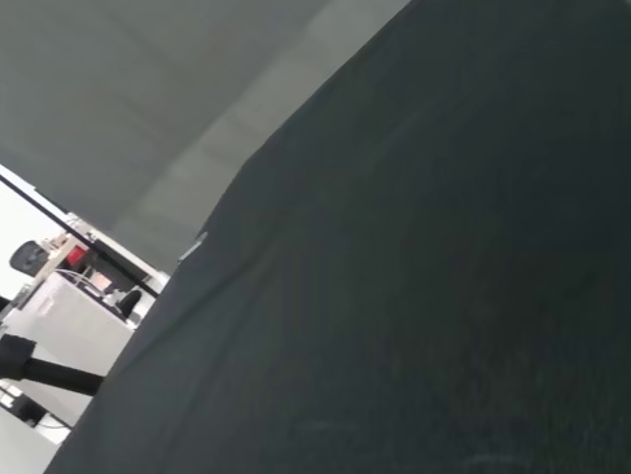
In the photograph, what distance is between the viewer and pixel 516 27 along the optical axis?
1.343 feet

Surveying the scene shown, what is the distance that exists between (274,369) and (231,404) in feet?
0.100

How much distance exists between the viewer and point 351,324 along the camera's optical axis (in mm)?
314

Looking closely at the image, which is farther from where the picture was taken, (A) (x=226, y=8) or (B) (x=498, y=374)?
(A) (x=226, y=8)

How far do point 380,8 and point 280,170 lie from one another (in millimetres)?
970

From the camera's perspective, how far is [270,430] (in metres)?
0.306

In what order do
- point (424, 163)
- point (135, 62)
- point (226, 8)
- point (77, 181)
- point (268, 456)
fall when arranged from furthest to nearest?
point (77, 181)
point (135, 62)
point (226, 8)
point (424, 163)
point (268, 456)

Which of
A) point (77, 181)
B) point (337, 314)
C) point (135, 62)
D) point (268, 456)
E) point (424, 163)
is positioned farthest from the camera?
point (77, 181)

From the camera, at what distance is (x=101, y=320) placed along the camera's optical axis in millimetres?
2533

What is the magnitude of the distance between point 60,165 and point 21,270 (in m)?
4.233

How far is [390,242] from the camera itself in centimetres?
34.1

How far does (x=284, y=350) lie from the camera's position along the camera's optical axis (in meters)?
0.356

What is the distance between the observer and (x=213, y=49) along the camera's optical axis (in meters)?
1.699

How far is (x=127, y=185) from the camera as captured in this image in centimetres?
207.1

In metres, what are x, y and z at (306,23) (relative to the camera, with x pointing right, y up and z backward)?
(-0.019, 0.433, -1.606)

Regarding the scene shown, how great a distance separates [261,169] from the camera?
76.1cm

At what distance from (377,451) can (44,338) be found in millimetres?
2348

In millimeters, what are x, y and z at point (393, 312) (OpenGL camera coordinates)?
(28, -28, -289)

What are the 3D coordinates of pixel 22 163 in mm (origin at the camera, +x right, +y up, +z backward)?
(-783, 196, -2099)

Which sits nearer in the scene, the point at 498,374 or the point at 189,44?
the point at 498,374

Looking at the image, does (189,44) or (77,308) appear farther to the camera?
(77,308)

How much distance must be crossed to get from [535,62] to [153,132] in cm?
164.1

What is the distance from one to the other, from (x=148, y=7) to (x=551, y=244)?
5.113 ft
